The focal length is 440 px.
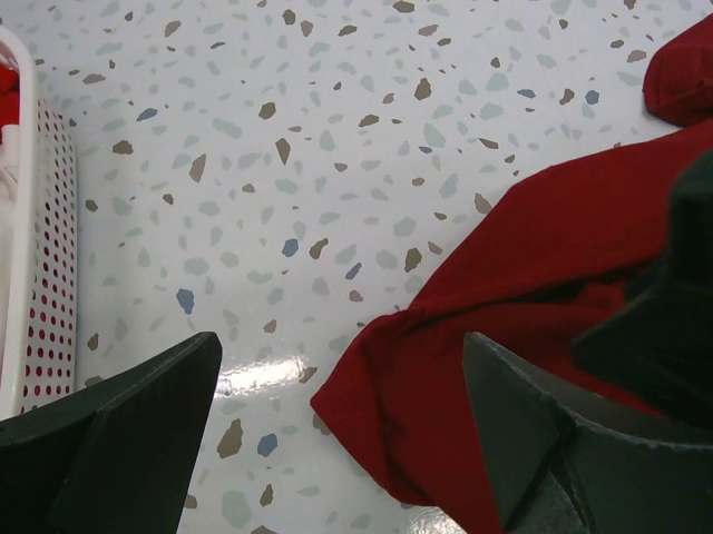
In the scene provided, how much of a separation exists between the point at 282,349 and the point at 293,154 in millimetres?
166

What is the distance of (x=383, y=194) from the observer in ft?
1.162

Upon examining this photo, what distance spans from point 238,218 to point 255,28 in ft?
0.673

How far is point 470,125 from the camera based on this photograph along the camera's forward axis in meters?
0.373

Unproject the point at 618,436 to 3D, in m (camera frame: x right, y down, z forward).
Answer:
(0.038, 0.025, 0.064)

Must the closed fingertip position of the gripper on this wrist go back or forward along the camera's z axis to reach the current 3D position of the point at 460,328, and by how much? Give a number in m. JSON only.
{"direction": "forward", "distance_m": 0.151}

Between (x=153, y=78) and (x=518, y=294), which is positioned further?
(x=153, y=78)

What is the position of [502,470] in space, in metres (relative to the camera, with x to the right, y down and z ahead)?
(0.035, 0.050, 0.108)

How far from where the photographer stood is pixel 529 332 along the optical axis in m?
0.286

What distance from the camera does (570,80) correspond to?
1.265 ft

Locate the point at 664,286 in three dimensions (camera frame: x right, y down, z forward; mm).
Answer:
(91, 5, 130)

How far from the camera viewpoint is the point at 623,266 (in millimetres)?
286

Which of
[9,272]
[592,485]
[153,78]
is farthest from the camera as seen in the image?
[153,78]

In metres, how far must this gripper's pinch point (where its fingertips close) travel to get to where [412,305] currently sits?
0.162

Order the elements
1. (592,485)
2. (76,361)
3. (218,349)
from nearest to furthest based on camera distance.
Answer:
(592,485) → (218,349) → (76,361)

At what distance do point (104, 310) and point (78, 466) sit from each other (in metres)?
0.297

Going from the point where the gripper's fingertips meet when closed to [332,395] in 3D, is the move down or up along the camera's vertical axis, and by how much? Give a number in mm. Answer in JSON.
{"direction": "down", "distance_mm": 55}

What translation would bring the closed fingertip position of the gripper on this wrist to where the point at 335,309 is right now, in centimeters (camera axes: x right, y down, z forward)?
(-1.2, 0.5, 17.6)

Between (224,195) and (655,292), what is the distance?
0.312 metres

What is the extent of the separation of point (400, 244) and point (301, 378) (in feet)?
0.412

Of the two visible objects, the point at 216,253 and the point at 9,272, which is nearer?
the point at 9,272

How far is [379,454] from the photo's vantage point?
0.260m

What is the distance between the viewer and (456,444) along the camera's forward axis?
288 mm

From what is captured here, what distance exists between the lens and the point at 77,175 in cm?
37.1

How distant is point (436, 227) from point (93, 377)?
280 mm

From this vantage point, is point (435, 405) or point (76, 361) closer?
point (435, 405)

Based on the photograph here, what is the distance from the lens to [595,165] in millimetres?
335
